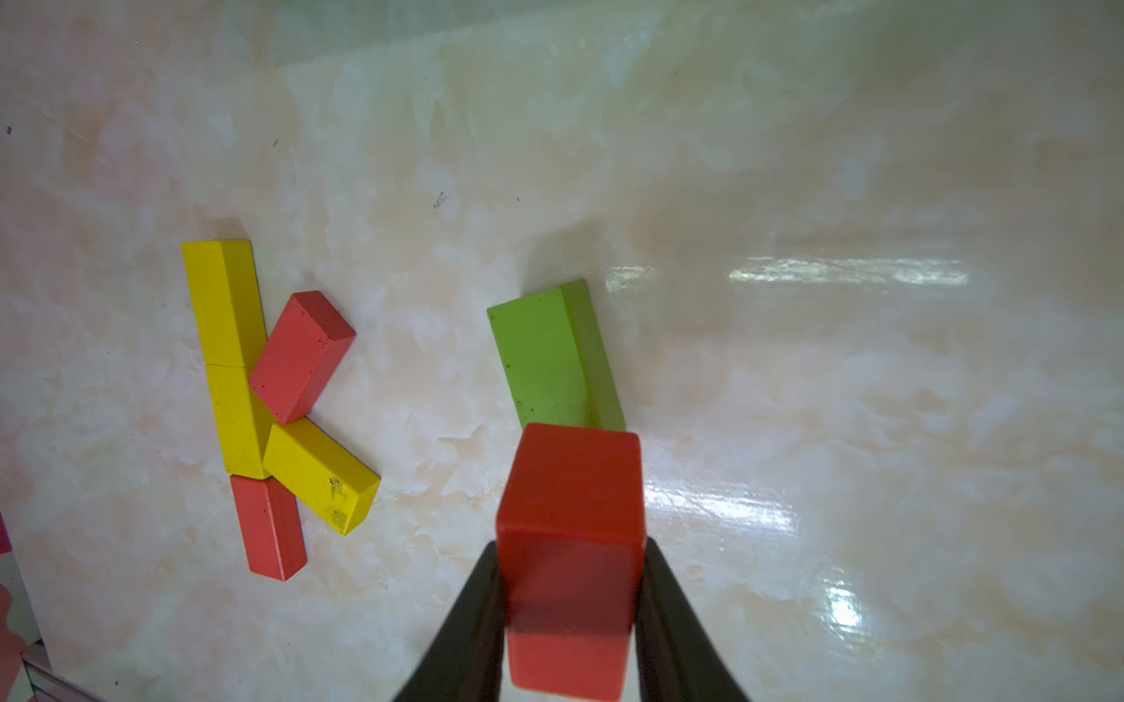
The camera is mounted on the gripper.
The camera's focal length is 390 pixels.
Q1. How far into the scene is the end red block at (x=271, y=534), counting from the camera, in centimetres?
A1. 22.8 cm.

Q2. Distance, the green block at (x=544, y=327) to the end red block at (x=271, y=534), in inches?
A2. 8.6 in.

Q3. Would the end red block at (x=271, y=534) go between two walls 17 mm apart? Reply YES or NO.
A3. NO.

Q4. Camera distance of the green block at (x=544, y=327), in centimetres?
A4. 13.4 cm.

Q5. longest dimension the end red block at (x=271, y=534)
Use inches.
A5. 2.3 in.

